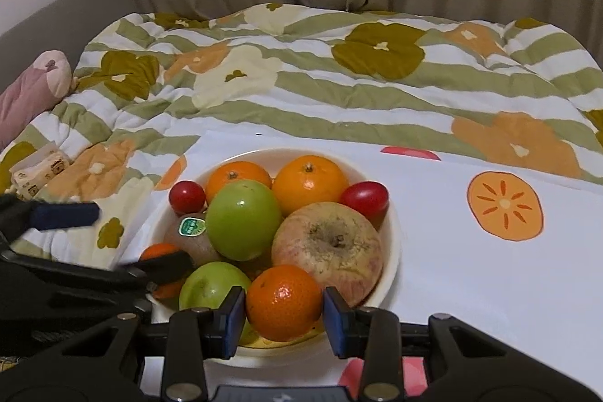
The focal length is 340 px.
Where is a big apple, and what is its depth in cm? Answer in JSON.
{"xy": [328, 249], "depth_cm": 19.2}
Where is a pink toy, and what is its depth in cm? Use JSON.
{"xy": [27, 95], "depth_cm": 74.4}
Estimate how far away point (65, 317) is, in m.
0.10
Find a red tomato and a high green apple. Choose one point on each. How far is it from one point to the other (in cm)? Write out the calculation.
Red tomato: pixel (186, 197), depth ≈ 26.8 cm
High green apple: pixel (243, 219), depth ≈ 21.8 cm
Difference across the image ≈ 5.5 cm
Depth difference = 26.8 - 21.8 = 5.0 cm
Straight-line distance = √(difference across the image² + depth difference²) = √(5.5² + 5.0²) = 7.4 cm
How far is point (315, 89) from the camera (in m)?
0.74
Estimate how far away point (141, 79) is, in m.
0.92
